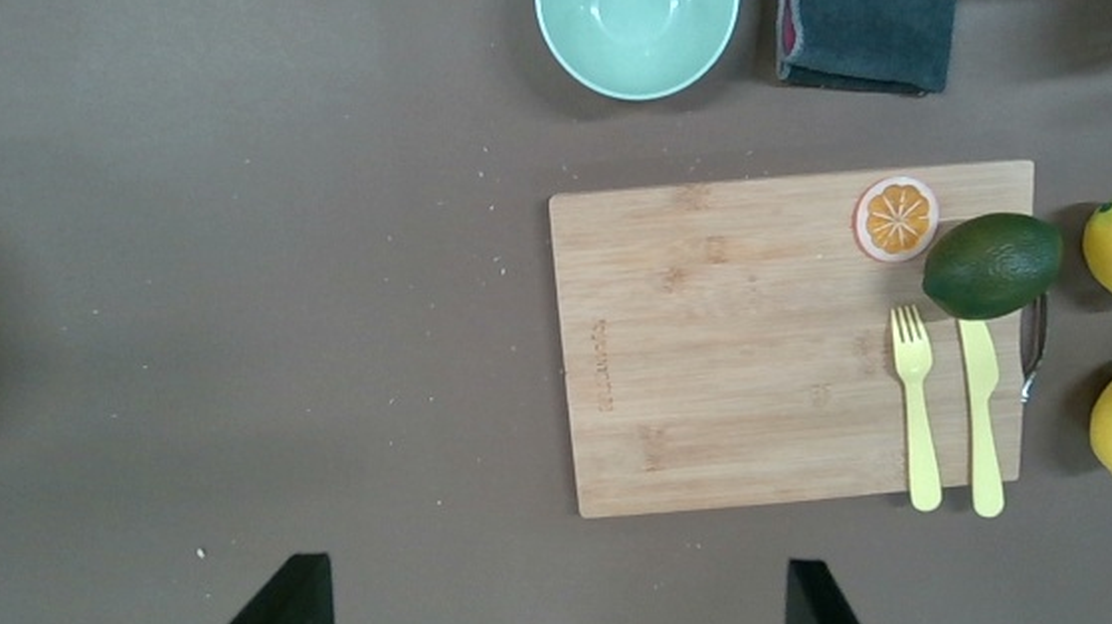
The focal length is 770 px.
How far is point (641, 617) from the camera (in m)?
0.606
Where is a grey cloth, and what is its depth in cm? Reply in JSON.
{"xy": [872, 4], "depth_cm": 48.5}
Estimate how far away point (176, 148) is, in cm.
51.8
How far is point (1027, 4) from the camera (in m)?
0.508
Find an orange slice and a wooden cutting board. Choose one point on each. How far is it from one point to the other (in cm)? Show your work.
Orange slice: at (898, 213), depth ≈ 52.1 cm
Wooden cutting board: at (729, 372), depth ≈ 54.8 cm
Difference across the image ≈ 15.6 cm
Depth difference = 54.8 - 52.1 = 2.7 cm
Straight-line distance = √(difference across the image² + depth difference²) = √(15.6² + 2.7²) = 15.8 cm
